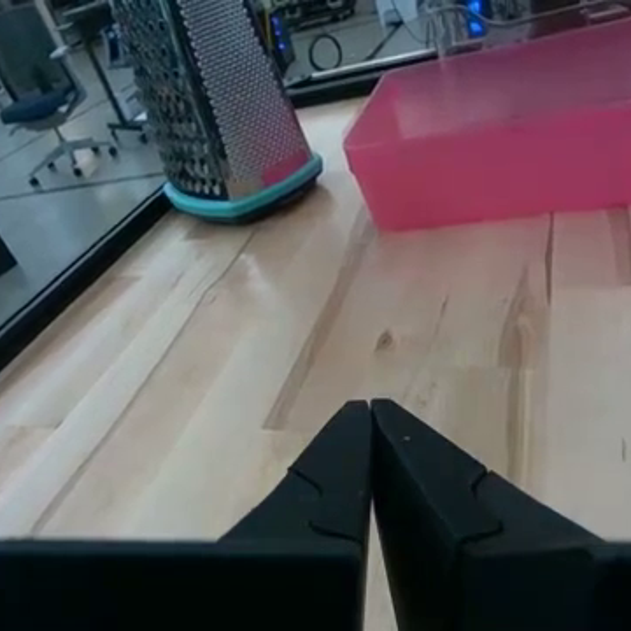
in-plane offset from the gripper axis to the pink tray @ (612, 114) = Right 153 mm / up 56 mm
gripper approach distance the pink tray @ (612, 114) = 239 mm
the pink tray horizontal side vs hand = Right
